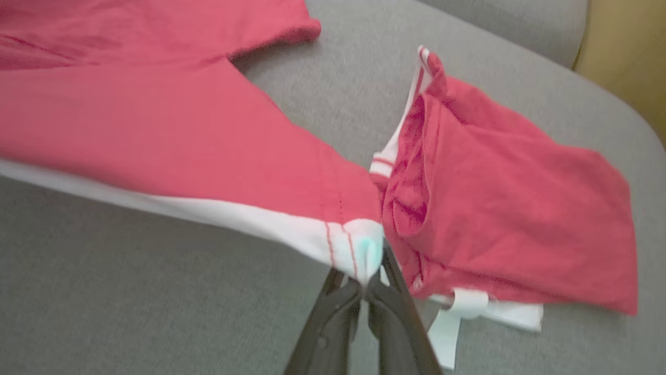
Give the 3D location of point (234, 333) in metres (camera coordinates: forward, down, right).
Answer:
(0.194, 0.091, -0.062)

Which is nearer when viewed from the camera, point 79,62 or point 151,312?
point 151,312

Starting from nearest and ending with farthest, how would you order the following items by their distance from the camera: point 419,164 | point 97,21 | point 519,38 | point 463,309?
1. point 463,309
2. point 419,164
3. point 97,21
4. point 519,38

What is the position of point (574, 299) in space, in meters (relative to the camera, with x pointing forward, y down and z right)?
(0.212, 0.083, 0.180)

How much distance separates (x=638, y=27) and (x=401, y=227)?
18.01 inches

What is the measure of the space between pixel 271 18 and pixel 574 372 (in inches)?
15.08

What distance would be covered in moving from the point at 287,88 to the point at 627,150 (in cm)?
36.4

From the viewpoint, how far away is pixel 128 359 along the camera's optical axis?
18.6 centimetres

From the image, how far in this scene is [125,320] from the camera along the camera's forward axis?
7.62 inches

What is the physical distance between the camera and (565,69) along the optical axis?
0.369 metres

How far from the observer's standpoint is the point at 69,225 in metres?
0.213

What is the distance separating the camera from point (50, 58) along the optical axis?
24.1 centimetres

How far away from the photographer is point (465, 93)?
0.842ft

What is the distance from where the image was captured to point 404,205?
0.704 feet

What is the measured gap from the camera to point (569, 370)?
201 millimetres

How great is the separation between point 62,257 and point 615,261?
1.302 ft

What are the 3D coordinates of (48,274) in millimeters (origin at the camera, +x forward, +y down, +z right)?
(201, 54, -176)

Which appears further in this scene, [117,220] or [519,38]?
[519,38]

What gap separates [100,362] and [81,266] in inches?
2.38

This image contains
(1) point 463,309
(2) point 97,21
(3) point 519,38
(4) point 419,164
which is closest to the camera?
(1) point 463,309

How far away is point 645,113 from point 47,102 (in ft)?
2.126

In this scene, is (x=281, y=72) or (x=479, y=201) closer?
(x=479, y=201)

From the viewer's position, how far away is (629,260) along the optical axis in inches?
9.04
